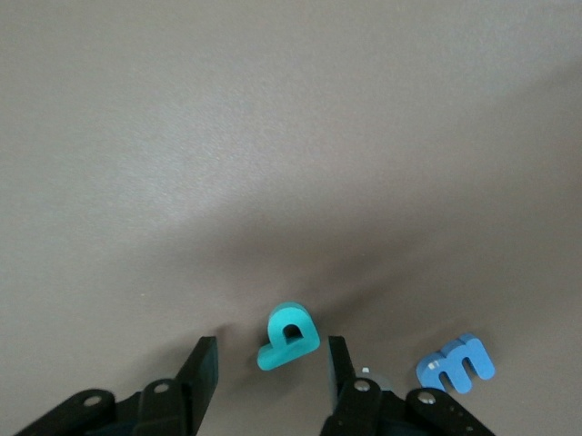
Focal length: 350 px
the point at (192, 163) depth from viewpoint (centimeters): 17
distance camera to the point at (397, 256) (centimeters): 18
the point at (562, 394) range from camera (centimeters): 19
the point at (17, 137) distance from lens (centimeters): 16
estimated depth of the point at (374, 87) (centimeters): 17
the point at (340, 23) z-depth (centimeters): 17
